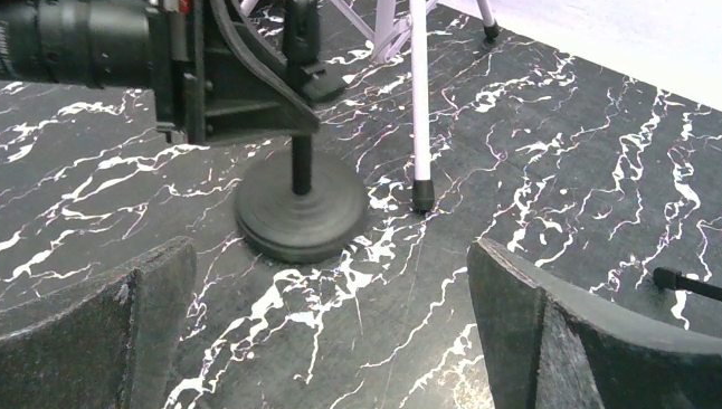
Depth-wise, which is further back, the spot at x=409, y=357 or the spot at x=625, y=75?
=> spot at x=625, y=75
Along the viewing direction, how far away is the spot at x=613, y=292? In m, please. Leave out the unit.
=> 0.379
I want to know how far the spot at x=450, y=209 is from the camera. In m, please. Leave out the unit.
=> 0.430
